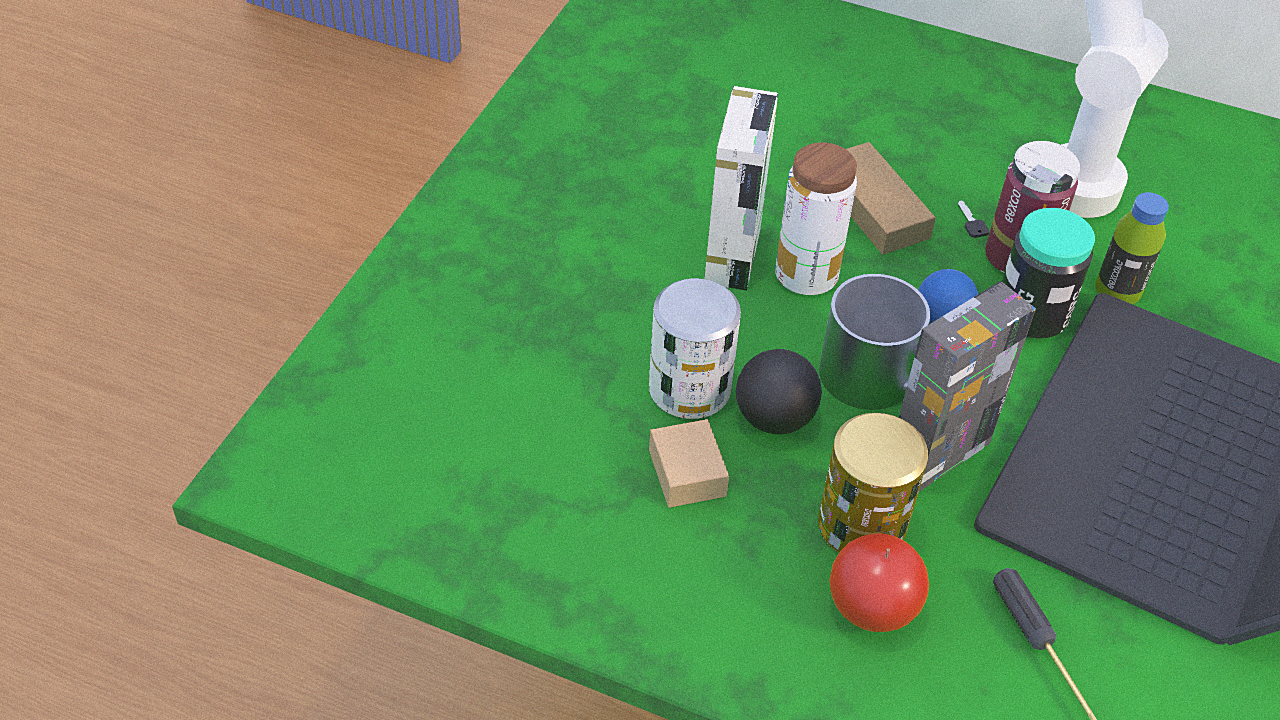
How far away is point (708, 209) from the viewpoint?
1.517m

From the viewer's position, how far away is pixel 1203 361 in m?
1.386

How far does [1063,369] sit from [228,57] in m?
1.954

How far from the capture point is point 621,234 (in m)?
1.488

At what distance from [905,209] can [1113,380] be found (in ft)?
0.866

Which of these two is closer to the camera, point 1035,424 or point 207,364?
point 1035,424

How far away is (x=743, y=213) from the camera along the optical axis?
1370 millimetres

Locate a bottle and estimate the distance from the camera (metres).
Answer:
(1134,249), 1.395 metres

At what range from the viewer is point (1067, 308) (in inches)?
54.53

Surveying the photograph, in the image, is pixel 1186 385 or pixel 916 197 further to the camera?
pixel 916 197

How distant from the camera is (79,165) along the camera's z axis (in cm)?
262.0

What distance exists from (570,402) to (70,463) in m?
1.152

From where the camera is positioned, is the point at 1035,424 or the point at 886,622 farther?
the point at 1035,424

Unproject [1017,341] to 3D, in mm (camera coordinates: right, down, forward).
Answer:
(305, -15, 1217)

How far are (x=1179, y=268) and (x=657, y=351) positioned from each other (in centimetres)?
55.9

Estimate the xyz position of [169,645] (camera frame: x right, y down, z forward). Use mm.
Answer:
(-626, 380, 2001)

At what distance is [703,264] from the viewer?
4.804ft

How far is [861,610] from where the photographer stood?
45.52 inches

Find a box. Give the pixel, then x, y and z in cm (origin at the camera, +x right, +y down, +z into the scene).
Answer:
(965,376), at (25.8, 1.3, 119.3)
